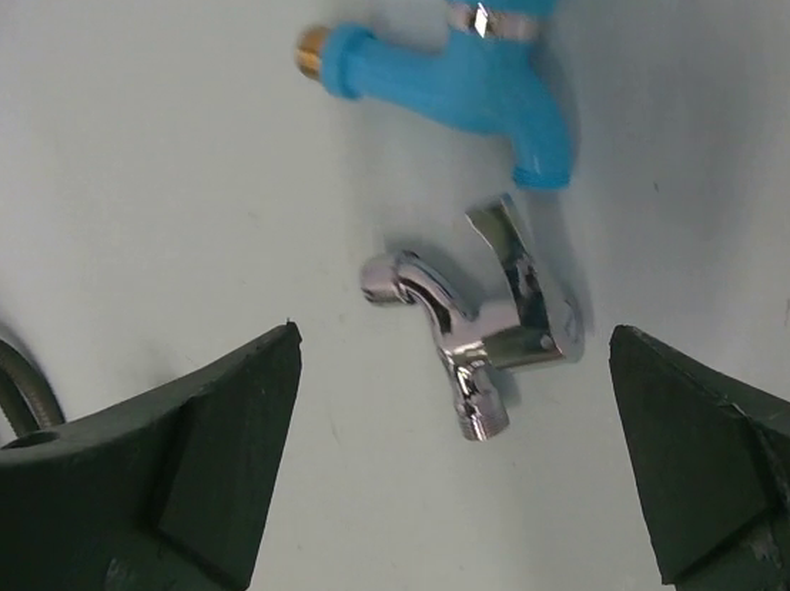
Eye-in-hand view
> In the camera's image, would moving the long black flexible hose at (27,400) straight to the left head it toward the small shiny chrome faucet at (521,329)?
no
> Suppose the long black flexible hose at (27,400) leans over sideways onto the small shiny chrome faucet at (521,329). Which side of the long black flexible hose at (27,400) should be propped, left or right, camera's view?
right
